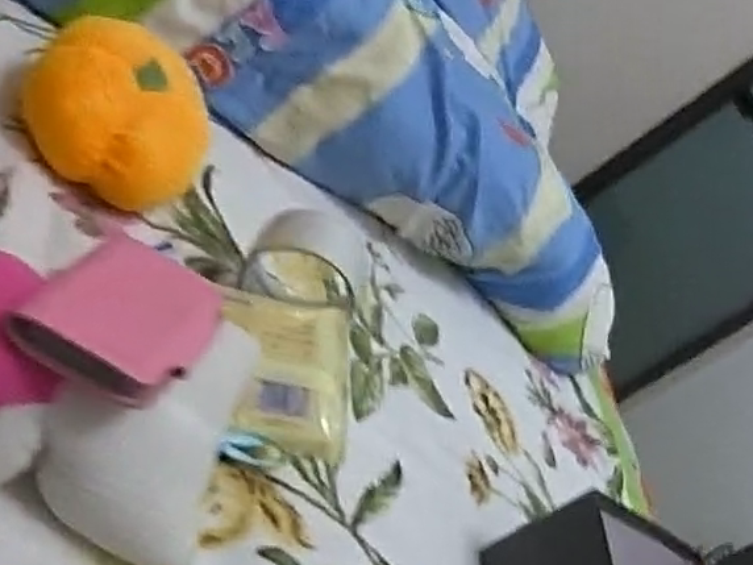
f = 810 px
is a 6 centimetres opening between the fingers too small for the pink pouch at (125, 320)? Return a boolean. -> true
To be centred horizontally in the shot, must the pink pouch move to the right or to the left? -> right
